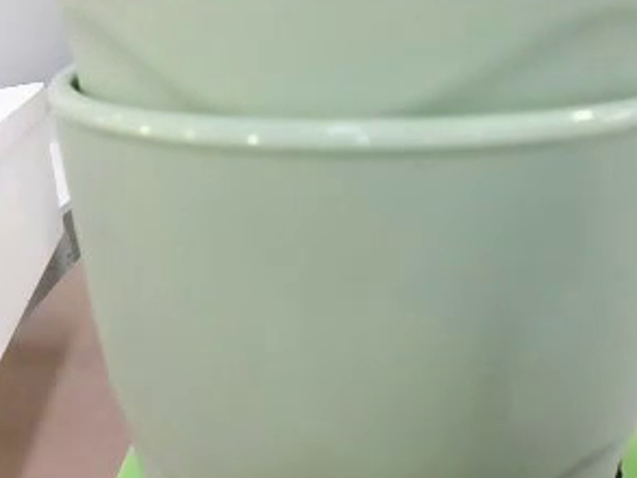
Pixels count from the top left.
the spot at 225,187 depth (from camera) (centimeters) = 6.7
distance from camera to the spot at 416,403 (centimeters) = 7.5
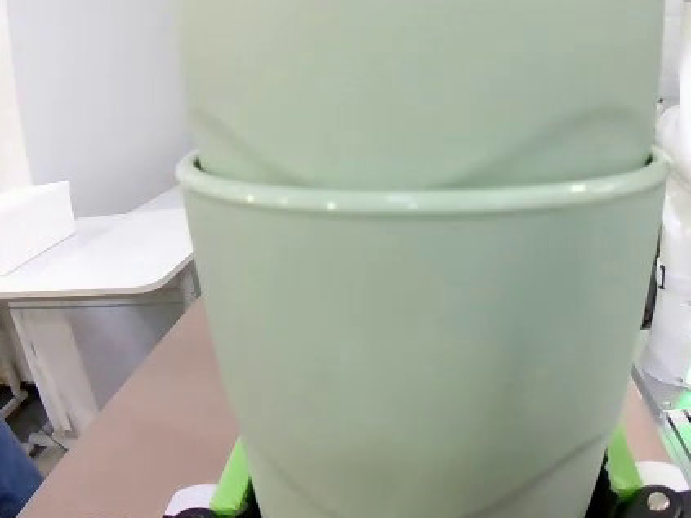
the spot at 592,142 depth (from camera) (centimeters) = 6.5
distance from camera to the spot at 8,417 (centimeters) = 231.2
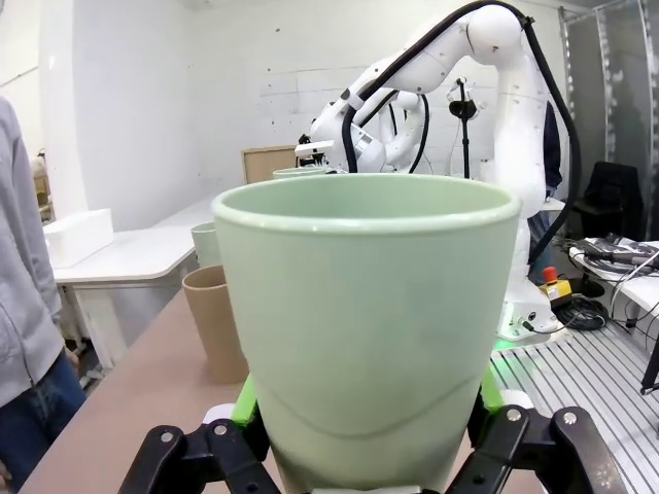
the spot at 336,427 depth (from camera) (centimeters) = 8.2
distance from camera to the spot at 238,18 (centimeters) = 295.6
